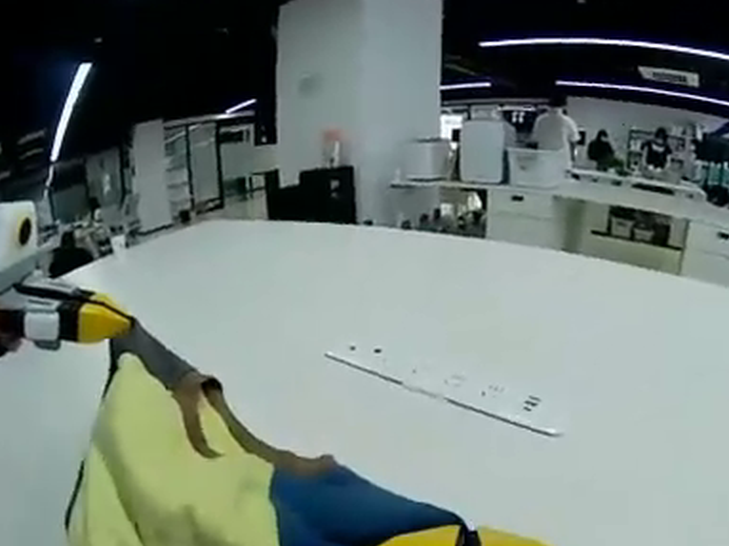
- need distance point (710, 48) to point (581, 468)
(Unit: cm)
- 560 centimeters
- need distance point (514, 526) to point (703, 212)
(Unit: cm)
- 235 centimeters
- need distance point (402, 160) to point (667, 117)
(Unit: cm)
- 424 centimeters
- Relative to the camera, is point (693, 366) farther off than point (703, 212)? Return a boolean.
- false
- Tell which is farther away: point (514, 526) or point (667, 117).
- point (667, 117)
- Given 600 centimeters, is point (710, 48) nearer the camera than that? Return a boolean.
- true
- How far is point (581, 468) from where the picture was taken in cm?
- 25 centimeters
